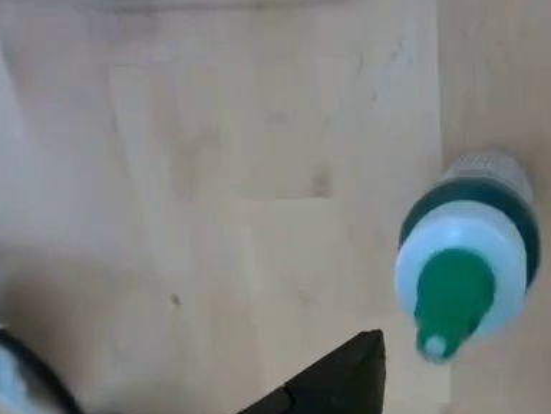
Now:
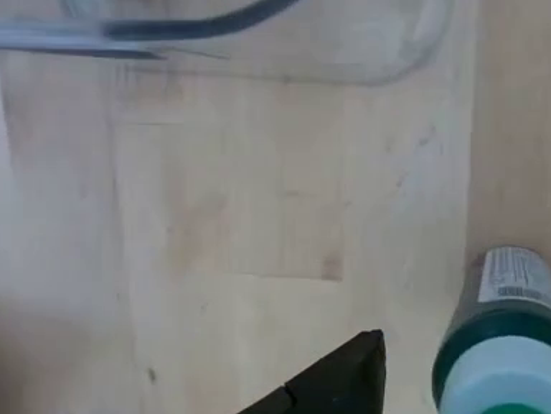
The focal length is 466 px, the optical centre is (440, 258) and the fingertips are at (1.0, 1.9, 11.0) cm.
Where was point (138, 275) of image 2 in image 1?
[150, 209]
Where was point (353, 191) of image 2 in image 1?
[332, 112]
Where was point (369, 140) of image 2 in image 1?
[341, 59]
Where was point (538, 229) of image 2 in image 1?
[510, 131]
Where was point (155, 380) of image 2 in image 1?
[179, 305]
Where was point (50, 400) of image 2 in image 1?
[94, 333]
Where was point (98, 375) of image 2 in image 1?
[130, 306]
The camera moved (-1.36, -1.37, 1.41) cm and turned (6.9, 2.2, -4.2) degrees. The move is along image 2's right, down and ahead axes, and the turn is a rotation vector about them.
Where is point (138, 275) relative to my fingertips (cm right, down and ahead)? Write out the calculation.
Match in image 1: (150, 209)
Lens distortion: small
With the camera's turn undone = (150, 209) rotated by (-6.9, -2.2, 4.2) degrees = (130, 243)
Shift in y = 243 - 275 = -32 px
Pixels from centre = 243 - 258 = -15 px
Depth = (focal length * move down - pixels from centre * move ahead) / shift = (466 * (-1.37) - (-15) * 1.41) / (-32) = (-638.42 - (-21.15)) / (-32) = -617.27 / (-32) = 19.3 cm
Right of the camera = (x - centre x) * depth / focal length = (138 - 440) * 19.3 / 466 = -12.5 cm
Down from the camera = (y - centre y) * depth / focal length = (275 - 258) * 19.3 / 466 = 0.7 cm
From the fingertips = (right, down, depth) - fingertips = (-12.5, 0.7, 19.3) - (1.0, 1.9, 11.0) = (-13.5, -1.2, 8.3) cm
Between the fingers? no
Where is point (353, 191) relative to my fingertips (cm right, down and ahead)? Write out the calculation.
Match in image 1: (332, 112)
Lens distortion: small
With the camera's turn undone = (332, 112) rotated by (-6.9, -2.2, 4.2) degrees = (325, 163)
Shift in x = 325 - 353 = -28 px
Pixels from centre = 325 - 440 = -115 px
Depth = (focal length * move right - pixels from centre * move ahead) / shift = (466 * (-1.36) - (-115) * 1.41) / (-28) = (-633.76 - (-162.15)) / (-28) = -471.61 / (-28) = 16.8 cm
Right of the camera = (x - centre x) * depth / focal length = (353 - 440) * 16.8 / 466 = -3.1 cm
Down from the camera = (y - centre y) * depth / focal length = (191 - 258) * 16.8 / 466 = -2.4 cm
From the fingertips = (right, down, depth) - fingertips = (-3.1, -2.4, 16.8) - (1.0, 1.9, 11.0) = (-4.1, -4.3, 5.8) cm
Between the fingers? no
